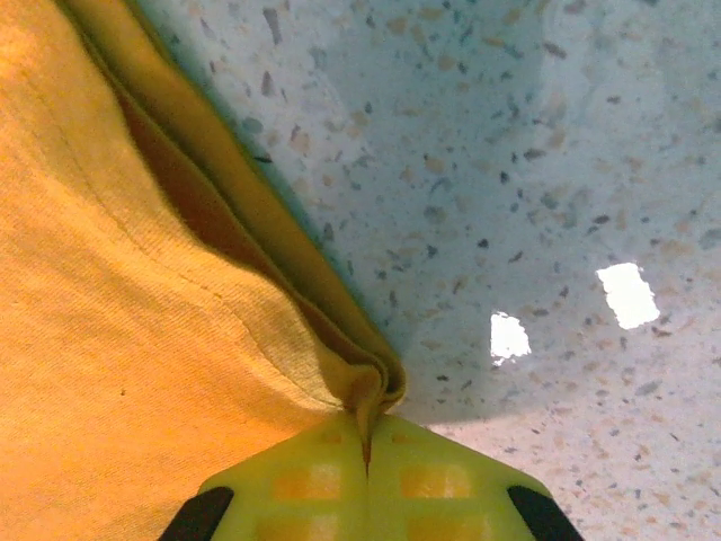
The t-shirt near (135, 339) sits 4 inches from the camera.
The camera sees the spot at (50, 473) at a depth of 5 inches.
Depth-wise, of the spot at (89, 324) and the spot at (363, 83), the nearer is the spot at (363, 83).
Given the spot at (676, 198) and the spot at (0, 299), the farther one from the lens is the spot at (0, 299).
The spot at (220, 487) lies at a distance from the spot at (89, 324) of about 2 inches.
